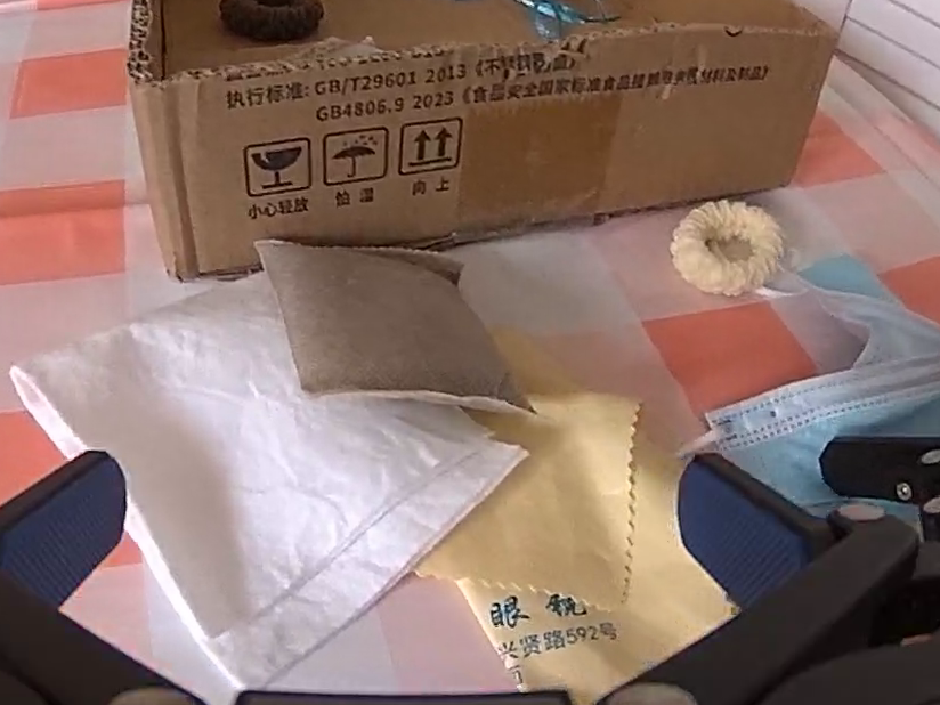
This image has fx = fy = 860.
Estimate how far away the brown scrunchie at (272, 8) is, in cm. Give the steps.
Actual span ≈ 4.7 cm
Edges: (219, 12), (324, 12)
Span in the image = 324 - 219 = 105 px
Distance from the camera = focal length · actual span / span in the image = 860 · 4.7 / 105 = 38.5 cm
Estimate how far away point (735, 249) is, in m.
0.293
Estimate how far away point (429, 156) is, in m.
0.259
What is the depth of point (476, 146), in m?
0.262
